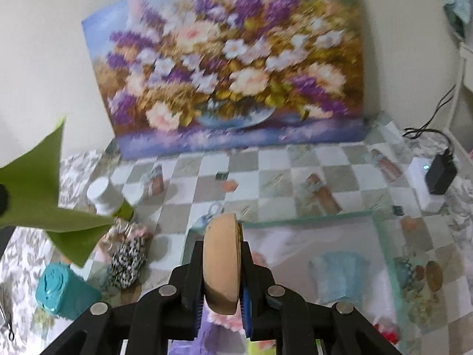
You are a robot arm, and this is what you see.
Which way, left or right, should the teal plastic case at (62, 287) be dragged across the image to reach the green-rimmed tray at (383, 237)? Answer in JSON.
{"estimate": "right"}
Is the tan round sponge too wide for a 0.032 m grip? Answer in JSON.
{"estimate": false}
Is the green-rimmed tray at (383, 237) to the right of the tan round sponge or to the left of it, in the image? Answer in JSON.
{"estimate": "right"}
